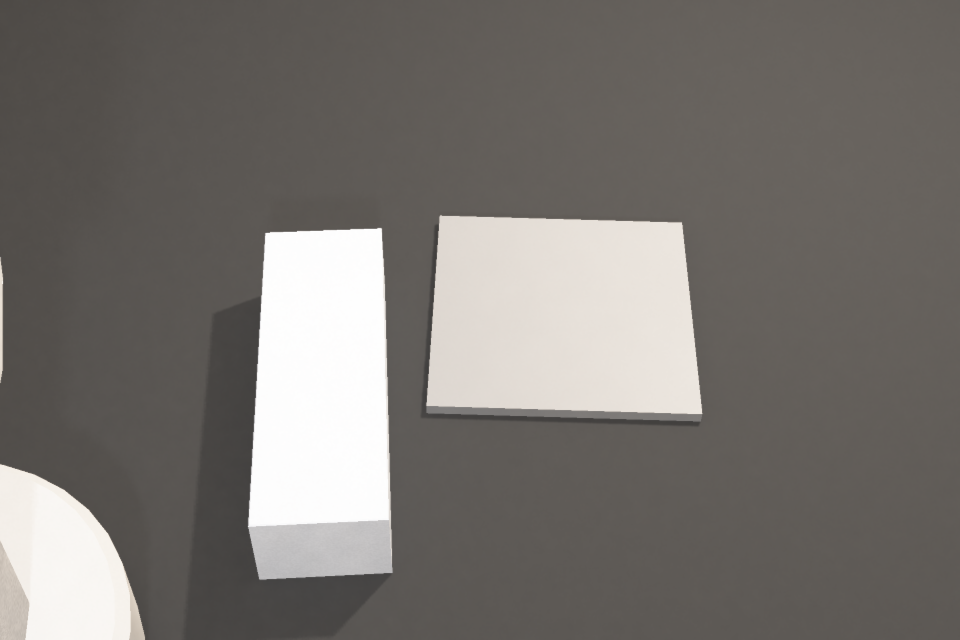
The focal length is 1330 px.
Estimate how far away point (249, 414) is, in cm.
49.9
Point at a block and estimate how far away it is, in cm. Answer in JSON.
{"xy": [321, 408], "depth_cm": 45.9}
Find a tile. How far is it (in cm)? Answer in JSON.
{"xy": [562, 320], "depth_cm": 52.7}
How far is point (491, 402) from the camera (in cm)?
49.9
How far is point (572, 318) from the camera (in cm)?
52.7
